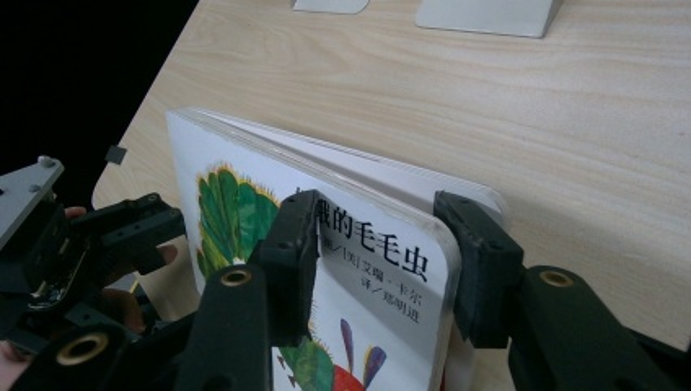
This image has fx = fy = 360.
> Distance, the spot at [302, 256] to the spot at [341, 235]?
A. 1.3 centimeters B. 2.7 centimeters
B
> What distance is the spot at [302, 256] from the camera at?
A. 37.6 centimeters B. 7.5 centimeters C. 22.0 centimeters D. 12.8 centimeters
B
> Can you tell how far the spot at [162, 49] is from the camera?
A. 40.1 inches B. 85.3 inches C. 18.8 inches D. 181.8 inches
C
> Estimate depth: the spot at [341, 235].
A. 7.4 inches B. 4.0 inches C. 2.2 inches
B
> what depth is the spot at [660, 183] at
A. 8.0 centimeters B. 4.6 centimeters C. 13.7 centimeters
C
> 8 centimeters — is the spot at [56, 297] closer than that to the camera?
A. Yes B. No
B
